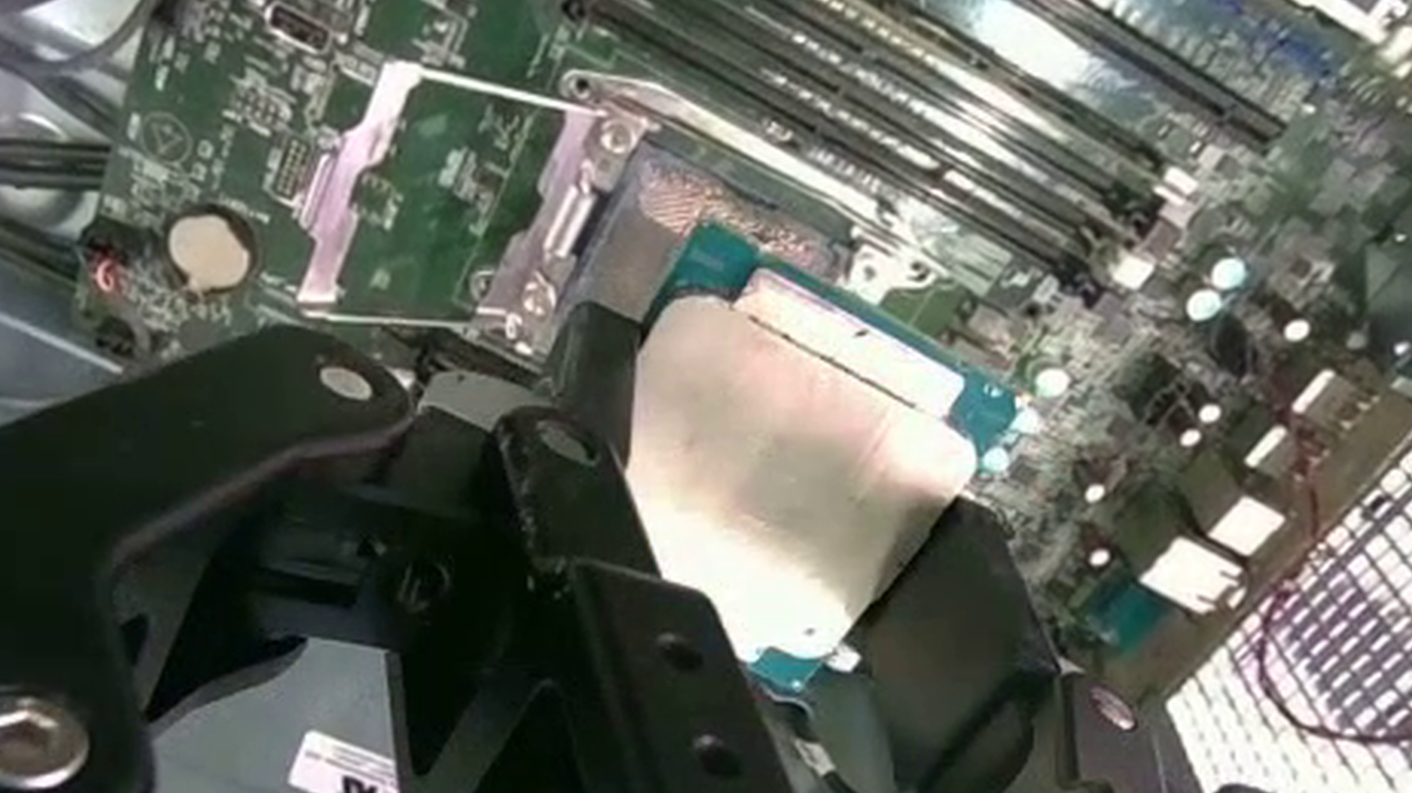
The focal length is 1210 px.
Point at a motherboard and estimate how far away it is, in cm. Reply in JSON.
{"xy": [1081, 80], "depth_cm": 28.0}
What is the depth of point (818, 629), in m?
0.163
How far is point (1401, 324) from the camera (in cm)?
30.0
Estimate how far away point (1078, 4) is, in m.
0.271
